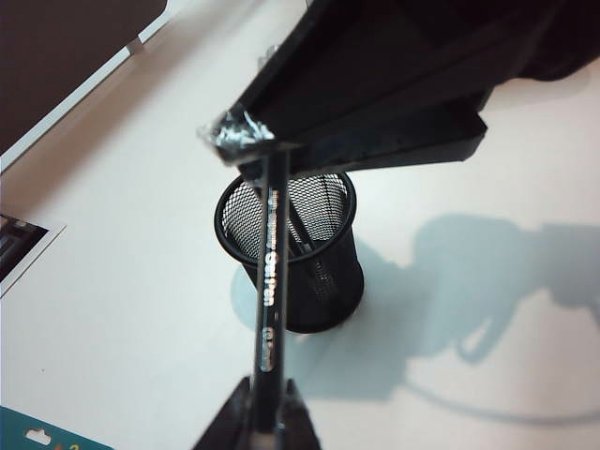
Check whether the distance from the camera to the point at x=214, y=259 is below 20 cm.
No.
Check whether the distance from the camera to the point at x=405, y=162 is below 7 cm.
No.
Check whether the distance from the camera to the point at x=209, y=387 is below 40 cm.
Yes.
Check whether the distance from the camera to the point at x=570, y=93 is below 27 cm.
No.
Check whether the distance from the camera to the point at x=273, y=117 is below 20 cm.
Yes.
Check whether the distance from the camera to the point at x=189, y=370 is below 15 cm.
No.
